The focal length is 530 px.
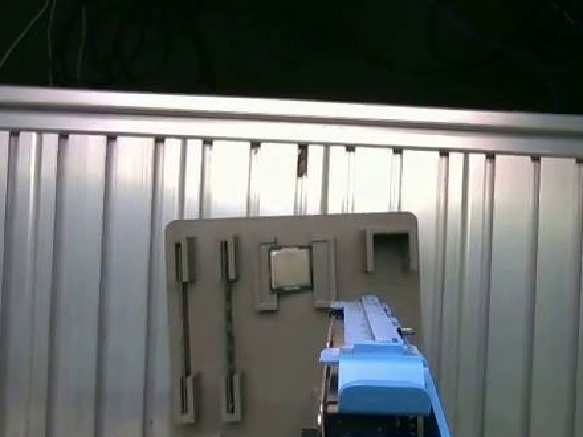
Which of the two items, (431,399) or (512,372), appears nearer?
(431,399)

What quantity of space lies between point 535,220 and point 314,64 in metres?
0.948

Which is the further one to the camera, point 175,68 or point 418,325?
point 175,68

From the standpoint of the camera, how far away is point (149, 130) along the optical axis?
45.3 centimetres

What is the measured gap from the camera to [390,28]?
128.1 cm

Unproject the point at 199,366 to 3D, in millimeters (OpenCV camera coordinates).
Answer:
(-74, 120, 428)

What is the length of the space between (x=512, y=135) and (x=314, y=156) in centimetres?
16.9

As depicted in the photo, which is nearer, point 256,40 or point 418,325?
point 418,325

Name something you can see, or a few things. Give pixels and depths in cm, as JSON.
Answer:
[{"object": "ribbed counter", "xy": [51, 293], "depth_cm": 44.9}, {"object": "grey tray", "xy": [237, 322], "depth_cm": 43.0}]

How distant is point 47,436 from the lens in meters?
0.442

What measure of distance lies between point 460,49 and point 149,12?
0.758 m

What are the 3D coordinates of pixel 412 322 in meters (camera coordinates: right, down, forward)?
(0.100, 0.085, 0.419)

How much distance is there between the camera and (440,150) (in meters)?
0.439

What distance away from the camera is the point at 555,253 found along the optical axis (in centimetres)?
42.7

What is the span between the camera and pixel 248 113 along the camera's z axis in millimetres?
449

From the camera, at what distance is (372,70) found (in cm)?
128.1

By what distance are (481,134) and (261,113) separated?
187mm

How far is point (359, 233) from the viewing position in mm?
429
